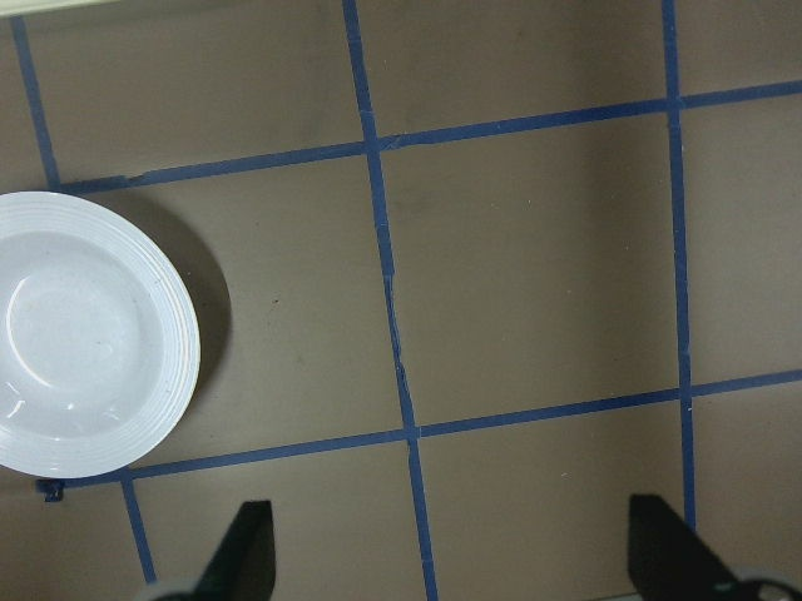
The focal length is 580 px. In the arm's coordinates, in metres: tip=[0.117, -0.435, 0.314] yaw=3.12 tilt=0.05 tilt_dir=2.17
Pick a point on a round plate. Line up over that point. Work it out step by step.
Round plate: at (162, 338)
Going straight down, the gripper lands at: (408, 320)
Error right in the picture ≈ -0.191 m
Error up in the picture ≈ -0.006 m
Picture right, in the arm's axes = (cos(yaw), sin(yaw)) = (cos(3.12), sin(3.12)) = (-1.000, 0.022)
Picture up, in the arm's axes = (-sin(yaw), cos(yaw)) = (-0.022, -1.000)
Move = error right × picture right + error up × picture up = -0.191 × (-1.000, 0.022) + (-0.006) × (-0.022, -1.000) = (0.191, 0.002) m
New position = tip + move = (0.117, -0.435) + (0.191, 0.002) = (0.308, -0.433) m
Distance to move = √(0.191² + 0.002²) = 0.191 m
Lined up to begin with (within 0.02 m)? 0.191 ≥ 0.02, so no
